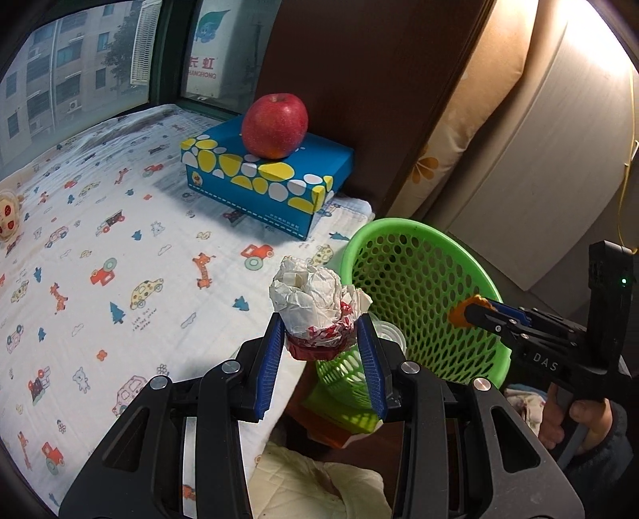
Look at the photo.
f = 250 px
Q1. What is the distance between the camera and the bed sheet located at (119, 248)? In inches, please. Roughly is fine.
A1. 10 in

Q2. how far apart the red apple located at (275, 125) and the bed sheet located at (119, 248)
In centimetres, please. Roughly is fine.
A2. 25 cm

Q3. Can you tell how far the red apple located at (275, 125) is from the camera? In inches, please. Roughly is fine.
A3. 10 in

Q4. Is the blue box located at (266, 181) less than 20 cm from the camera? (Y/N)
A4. N

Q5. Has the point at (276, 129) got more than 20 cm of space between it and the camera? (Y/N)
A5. Y

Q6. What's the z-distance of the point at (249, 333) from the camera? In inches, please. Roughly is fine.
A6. 9 in

